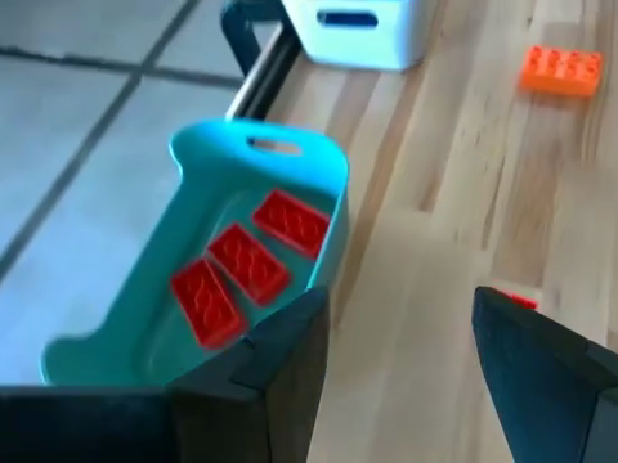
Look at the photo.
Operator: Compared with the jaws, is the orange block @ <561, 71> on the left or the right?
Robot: I'm going with right.
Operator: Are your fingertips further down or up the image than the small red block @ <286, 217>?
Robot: The fingertips are further down in the image.
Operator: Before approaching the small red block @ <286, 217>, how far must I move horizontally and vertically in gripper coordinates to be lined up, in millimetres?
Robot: Shift 77 mm to the left and 43 mm down.
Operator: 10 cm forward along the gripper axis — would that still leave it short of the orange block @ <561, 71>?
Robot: yes
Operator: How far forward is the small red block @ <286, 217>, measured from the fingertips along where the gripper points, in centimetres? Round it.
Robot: Roughly 21 cm.
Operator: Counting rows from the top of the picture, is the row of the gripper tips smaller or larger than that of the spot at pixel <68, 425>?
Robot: The row number is smaller for the gripper tips.
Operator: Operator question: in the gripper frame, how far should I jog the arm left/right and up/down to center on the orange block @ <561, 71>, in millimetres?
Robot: In the gripper's frame, pointing the fingers straight at the orange block @ <561, 71> calls for a shift of 152 mm to the right and 67 mm up.
